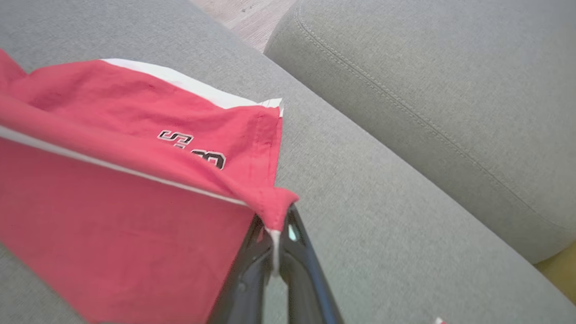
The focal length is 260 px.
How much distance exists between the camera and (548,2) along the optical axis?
515 millimetres

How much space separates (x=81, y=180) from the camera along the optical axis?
16.7 centimetres

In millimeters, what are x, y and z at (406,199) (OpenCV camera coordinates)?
(119, 38, 259)

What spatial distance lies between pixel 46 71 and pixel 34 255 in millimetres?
156

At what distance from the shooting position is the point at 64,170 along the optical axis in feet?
0.543

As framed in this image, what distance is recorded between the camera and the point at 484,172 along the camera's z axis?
35.1 cm

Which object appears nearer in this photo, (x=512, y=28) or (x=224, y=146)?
(x=224, y=146)

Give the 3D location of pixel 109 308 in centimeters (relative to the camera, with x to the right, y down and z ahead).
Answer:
(-12.0, 9.8, 15.3)

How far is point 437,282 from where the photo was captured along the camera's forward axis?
0.724 ft

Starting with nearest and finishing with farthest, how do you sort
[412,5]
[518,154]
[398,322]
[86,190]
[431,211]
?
[86,190] < [398,322] < [431,211] < [518,154] < [412,5]

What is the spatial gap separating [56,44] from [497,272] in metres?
0.495

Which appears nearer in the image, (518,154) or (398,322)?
(398,322)

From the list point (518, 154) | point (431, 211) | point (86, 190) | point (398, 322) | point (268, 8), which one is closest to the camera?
point (86, 190)

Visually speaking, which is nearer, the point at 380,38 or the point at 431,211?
the point at 431,211

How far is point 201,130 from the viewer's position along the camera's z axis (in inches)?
8.83

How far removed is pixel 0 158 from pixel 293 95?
0.857 ft

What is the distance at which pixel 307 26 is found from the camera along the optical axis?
15.69 inches

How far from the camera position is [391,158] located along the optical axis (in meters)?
0.289

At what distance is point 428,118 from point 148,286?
14.87 inches

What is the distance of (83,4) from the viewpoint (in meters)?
0.281

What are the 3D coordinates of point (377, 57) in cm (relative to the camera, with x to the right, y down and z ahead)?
(12.5, -14.4, 37.8)

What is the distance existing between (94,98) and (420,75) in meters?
0.388

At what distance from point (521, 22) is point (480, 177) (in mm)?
307
